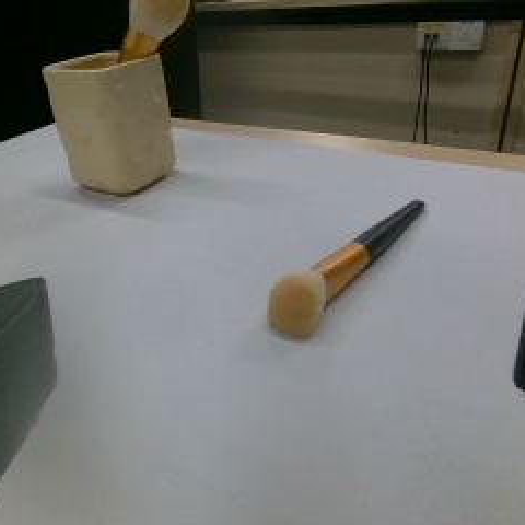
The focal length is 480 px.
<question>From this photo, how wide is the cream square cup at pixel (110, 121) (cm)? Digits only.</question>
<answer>9.9</answer>
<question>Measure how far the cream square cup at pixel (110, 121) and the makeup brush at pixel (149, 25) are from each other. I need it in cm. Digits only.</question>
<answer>8.4</answer>
